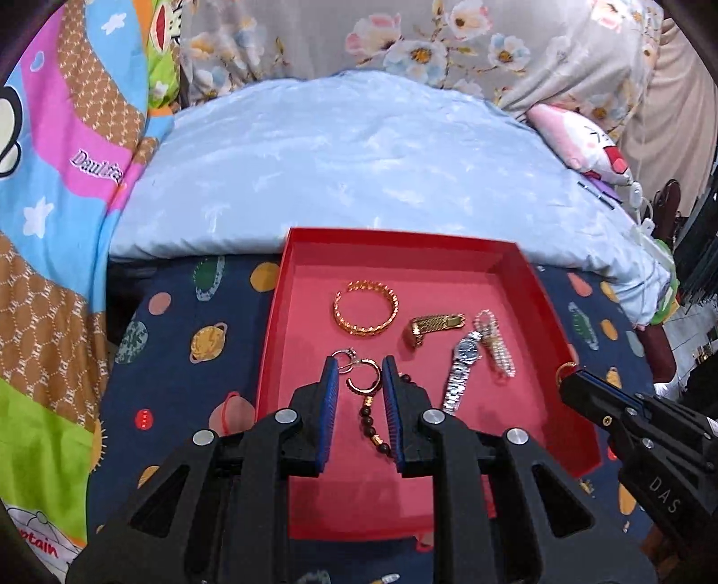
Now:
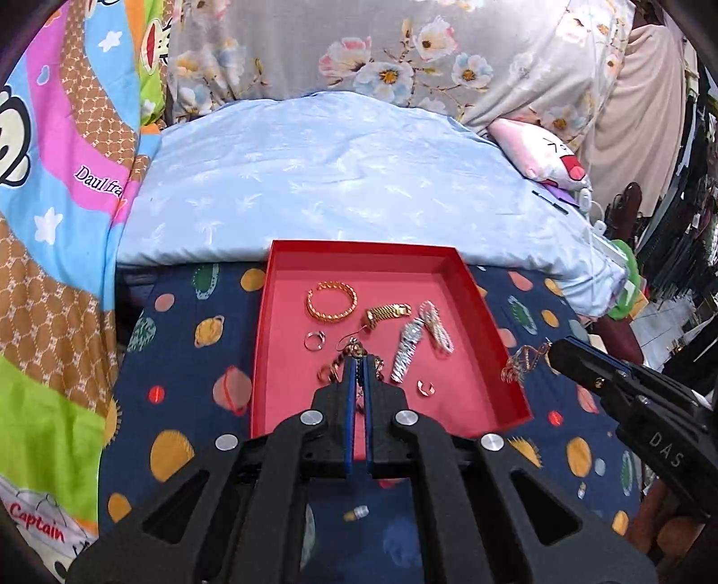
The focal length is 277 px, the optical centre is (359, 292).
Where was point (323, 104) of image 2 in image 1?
[351, 83]
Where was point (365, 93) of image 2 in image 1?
[396, 73]
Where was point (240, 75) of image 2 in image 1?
[260, 55]
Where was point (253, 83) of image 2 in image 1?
[274, 63]
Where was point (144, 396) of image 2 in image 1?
[131, 421]
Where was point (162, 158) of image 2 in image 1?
[172, 141]
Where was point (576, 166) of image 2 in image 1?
[618, 159]
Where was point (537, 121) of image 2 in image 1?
[577, 109]
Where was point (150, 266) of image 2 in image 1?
[144, 259]
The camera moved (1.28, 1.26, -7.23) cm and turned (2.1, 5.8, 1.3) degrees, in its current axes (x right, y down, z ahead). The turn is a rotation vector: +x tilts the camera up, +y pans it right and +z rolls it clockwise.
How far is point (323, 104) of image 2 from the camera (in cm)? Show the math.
In image 1: (351, 83)
Lens distortion: too large to triangulate
Depth ≈ 79.5 cm
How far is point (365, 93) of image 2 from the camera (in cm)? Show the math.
In image 1: (396, 73)
Lens distortion: too large to triangulate
Depth ≈ 84.1 cm
